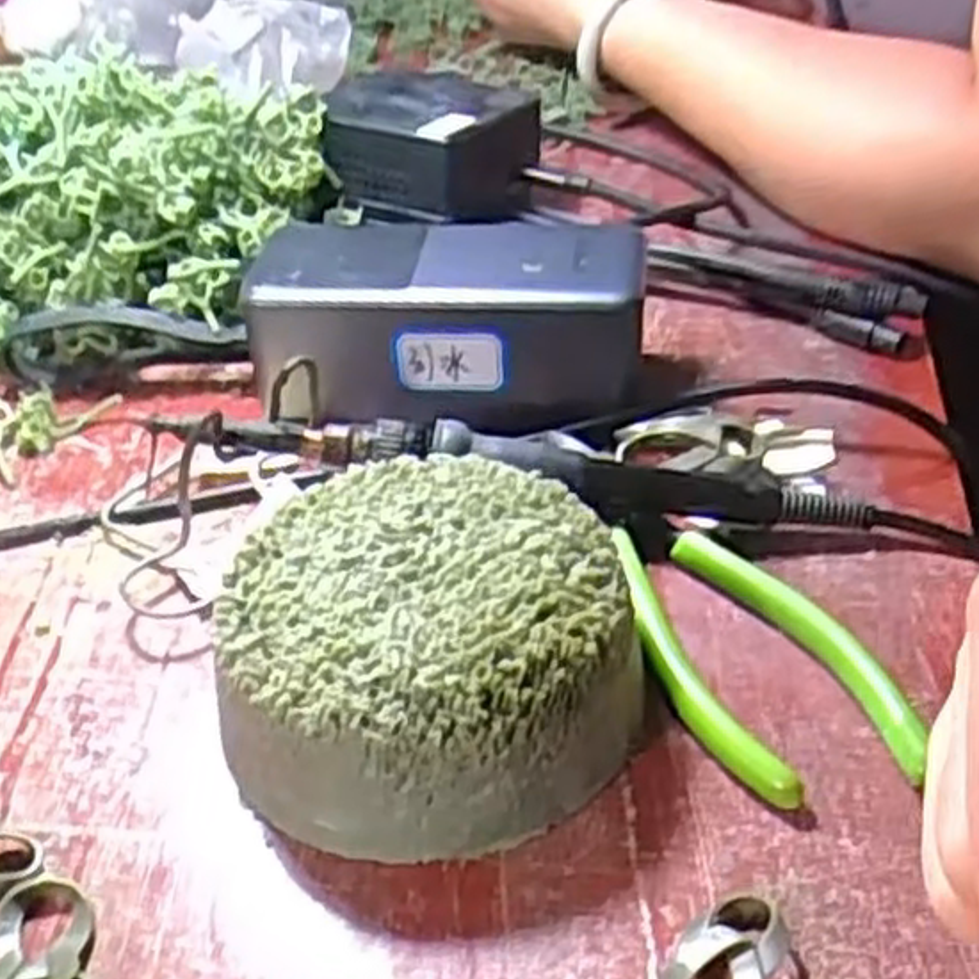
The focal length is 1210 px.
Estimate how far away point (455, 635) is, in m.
0.29
